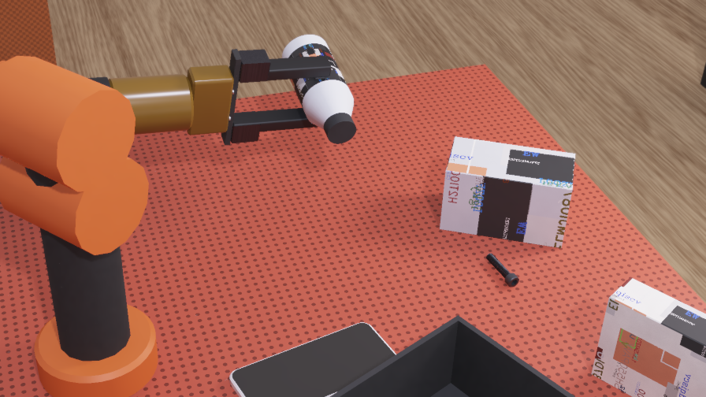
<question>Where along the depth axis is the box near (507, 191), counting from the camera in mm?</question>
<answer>1047 mm.</answer>
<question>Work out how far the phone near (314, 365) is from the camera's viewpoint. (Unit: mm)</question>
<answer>911 mm.</answer>
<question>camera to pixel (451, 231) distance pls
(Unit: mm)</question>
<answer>1089 mm.</answer>
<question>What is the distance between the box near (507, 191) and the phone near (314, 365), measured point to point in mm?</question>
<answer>277 mm.</answer>
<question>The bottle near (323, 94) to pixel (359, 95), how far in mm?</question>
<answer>280 mm.</answer>
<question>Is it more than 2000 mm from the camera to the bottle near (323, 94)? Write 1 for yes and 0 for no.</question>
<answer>0</answer>
